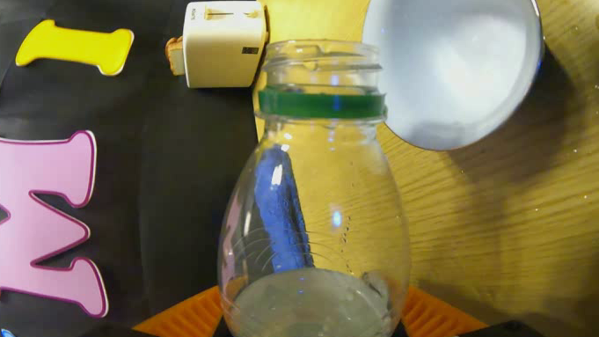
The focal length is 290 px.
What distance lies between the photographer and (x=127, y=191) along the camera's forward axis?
1.342 feet

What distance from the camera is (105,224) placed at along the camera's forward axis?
0.369 m

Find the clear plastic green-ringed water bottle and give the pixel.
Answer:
(315,225)

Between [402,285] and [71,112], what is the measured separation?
0.594m

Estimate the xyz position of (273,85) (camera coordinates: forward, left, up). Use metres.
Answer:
(0.079, 0.008, 0.027)

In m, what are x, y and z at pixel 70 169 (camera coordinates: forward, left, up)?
(0.364, 0.391, -0.011)

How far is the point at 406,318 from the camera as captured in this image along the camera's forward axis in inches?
3.48

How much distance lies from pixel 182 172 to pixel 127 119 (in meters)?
0.163

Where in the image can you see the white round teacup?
(452, 45)

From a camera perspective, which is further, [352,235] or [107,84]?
[107,84]

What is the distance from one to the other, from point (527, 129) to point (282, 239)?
12.0cm

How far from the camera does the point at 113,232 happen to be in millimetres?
371

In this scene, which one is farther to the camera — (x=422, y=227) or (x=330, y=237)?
(x=422, y=227)

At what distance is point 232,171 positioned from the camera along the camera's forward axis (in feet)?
1.707

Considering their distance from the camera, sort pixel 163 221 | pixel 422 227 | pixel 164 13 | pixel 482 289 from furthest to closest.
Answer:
pixel 164 13, pixel 163 221, pixel 422 227, pixel 482 289

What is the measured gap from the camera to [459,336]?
0.067 m

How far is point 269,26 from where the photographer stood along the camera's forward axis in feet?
1.471

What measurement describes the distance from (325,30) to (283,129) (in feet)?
0.809

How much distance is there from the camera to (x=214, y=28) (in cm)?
40.1
